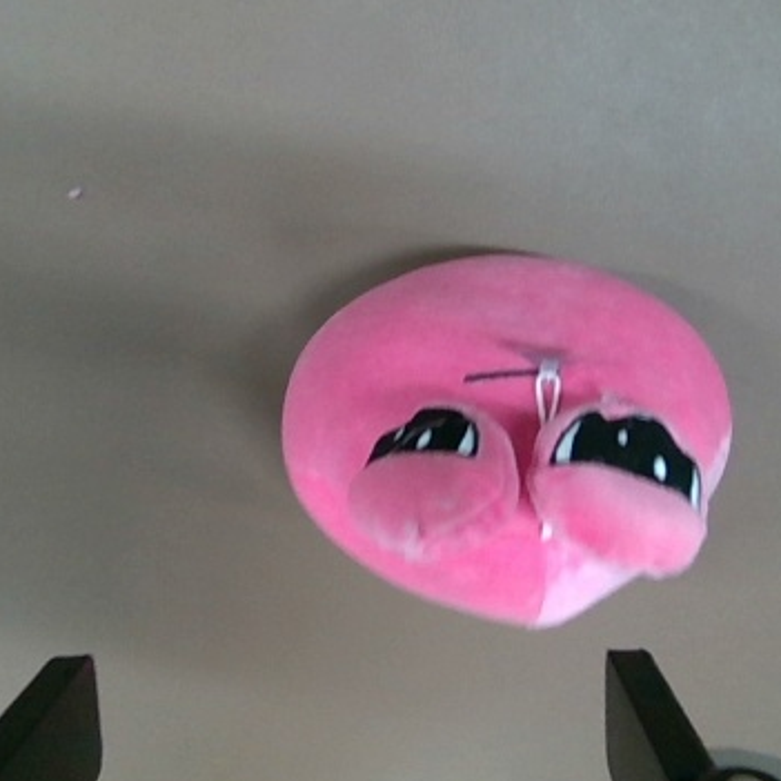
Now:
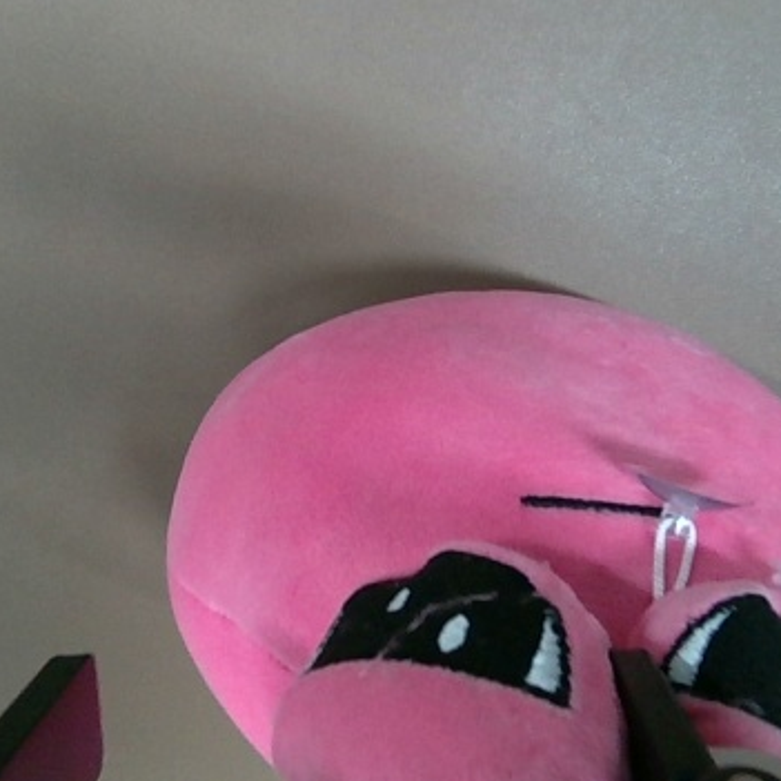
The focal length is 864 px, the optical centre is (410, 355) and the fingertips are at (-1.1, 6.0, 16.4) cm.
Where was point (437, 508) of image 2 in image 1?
[419, 392]
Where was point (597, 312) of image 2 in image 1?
[511, 262]
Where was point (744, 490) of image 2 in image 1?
[598, 352]
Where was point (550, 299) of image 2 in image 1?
[484, 259]
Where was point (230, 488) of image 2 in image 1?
[311, 408]
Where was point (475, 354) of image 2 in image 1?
[433, 304]
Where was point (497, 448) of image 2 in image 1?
[448, 354]
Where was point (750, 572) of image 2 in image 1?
[591, 398]
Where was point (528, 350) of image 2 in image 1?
[465, 295]
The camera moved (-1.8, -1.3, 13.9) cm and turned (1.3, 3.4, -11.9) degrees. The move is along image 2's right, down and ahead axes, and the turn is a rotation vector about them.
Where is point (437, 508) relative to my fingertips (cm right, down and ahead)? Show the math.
Match in image 1: (419, 392)
Lens distortion: small
With the camera's turn undone = (419, 392) rotated by (-1.3, -3.4, 11.9) degrees = (358, 407)
Parallax in y = 407 - 508 = -101 px
Pixels from centre = 407 - 355 = 52 px
Depth = (focal length · move down - pixels from centre · move ahead) / parallax = (864 · (-1.3) - 52 · 13.9) / (-101) = (-1123.2 - 722.8) / (-101) = -1846 / (-101) = 18.3 cm
Right of the camera = (x - centre x) · depth / focal length = (437 - 410) · 18.3 / 864 = 0.6 cm
Down from the camera = (y - centre y) · depth / focal length = (508 - 355) · 18.3 / 864 = 3.2 cm
Offset = (right, down, depth) - fingertips = (0.6, 3.2, 18.3) - (-1.1, 6.0, 16.4) = (1.7, -2.8, 1.9) cm
Between the fingers? no
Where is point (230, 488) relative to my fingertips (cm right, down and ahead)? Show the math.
Match in image 1: (311, 408)
Lens distortion: small
With the camera's turn undone = (311, 408) rotated by (-1.3, -3.4, 11.9) degrees = (248, 401)
Parallax in y = 401 - 488 = -87 px
Pixels from centre = 401 - 355 = 46 px
Depth = (focal length · move down - pixels from centre · move ahead) / parallax = (864 · (-1.3) - 46 · 13.9) / (-87) = (-1123.2 - 639.4) / (-87) = -1762.6 / (-87) = 20.3 cm
Right of the camera = (x - centre x) · depth / focal length = (230 - 410) · 20.3 / 864 = -4.2 cm
Down from the camera = (y - centre y) · depth / focal length = (488 - 355) · 20.3 / 864 = 3.1 cm
Offset = (right, down, depth) - fingertips = (-4.2, 3.1, 20.3) - (-1.1, 6.0, 16.4) = (-3.1, -2.9, 3.9) cm
Between the fingers? no
